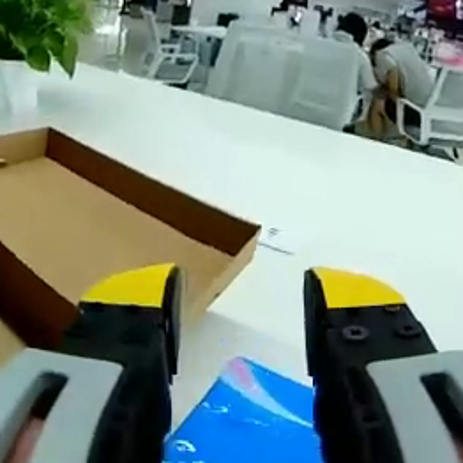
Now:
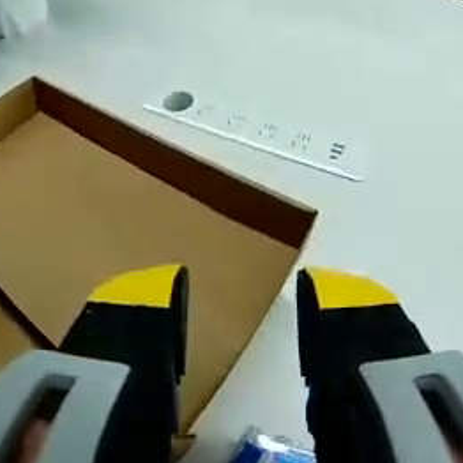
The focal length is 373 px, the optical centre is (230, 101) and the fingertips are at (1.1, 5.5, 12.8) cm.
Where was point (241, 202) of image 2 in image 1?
[204, 224]
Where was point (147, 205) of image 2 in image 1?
[132, 229]
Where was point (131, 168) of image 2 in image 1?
[121, 203]
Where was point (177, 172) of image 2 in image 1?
[157, 203]
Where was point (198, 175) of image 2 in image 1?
[174, 204]
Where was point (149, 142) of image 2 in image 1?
[141, 179]
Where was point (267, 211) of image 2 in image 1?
[224, 230]
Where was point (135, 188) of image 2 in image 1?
[123, 216]
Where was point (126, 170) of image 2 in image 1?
[117, 204]
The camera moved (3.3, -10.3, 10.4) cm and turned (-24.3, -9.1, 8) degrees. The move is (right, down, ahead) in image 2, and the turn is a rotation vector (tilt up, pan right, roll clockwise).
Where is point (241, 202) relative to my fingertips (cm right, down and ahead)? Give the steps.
Match in image 1: (204, 224)
Lens distortion: small
Without the rotation = (204, 224) rotated by (24.3, 9.1, -8) degrees = (270, 60)
Parallax in y = 60 − 202 = -142 px
Pixels from centre = 60 − 101 = -41 px
Depth = (focal length × move down − pixels from centre × move ahead) ÷ parallax = (373 × (-10.3) − (-41) × 10.4) ÷ (-142) = (-3841.9 − (-426.4)) ÷ (-142) = -3415.5 ÷ (-142) = 24.1 cm
Right of the camera ≈ 0.7 cm
Down from the camera ≈ 6.7 cm
From the fingertips = (right, down, depth) − fingertips = (0.7, 6.7, 24.1) − (1.1, 5.5, 12.8) = (-0.4, 1.2, 11.3) cm
Is that point where the fingertips would close? no
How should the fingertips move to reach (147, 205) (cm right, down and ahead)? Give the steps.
Match in image 1: (132, 229)
Lens distortion: large, but it mostly cancels out here
Without the rotation = (132, 229) rotated by (24.3, 9.1, -8) degrees = (204, 72)
Parallax in y = 72 − 205 = -133 px
Pixels from centre = 72 − 101 = -29 px
Depth = (focal length × move down − pixels from centre × move ahead) ÷ parallax = (373 × (-10.3) − (-29) × 10.4) ÷ (-133) = (-3841.9 − (-301.6)) ÷ (-133) = -3540.3 ÷ (-133) = 26.6 cm
Right of the camera ≈ -6.2 cm
Down from the camera ≈ 7.8 cm
From the fingertips = (right, down, depth) − fingertips = (-6.2, 7.8, 26.6) − (1.1, 5.5, 12.8) = (-7.3, 2.3, 13.8) cm
Is that point where the fingertips would close? no
